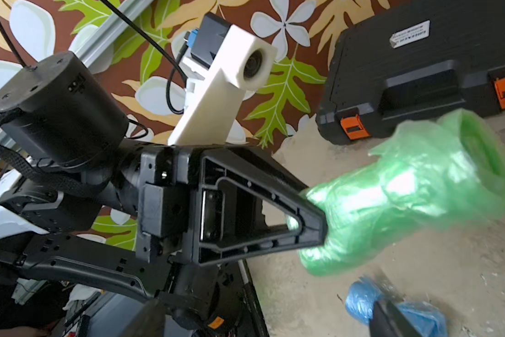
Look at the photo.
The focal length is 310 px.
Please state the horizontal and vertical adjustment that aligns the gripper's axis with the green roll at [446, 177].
right: 6.6 centimetres; up: 2.5 centimetres
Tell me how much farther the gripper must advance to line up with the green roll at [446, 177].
3.5 centimetres
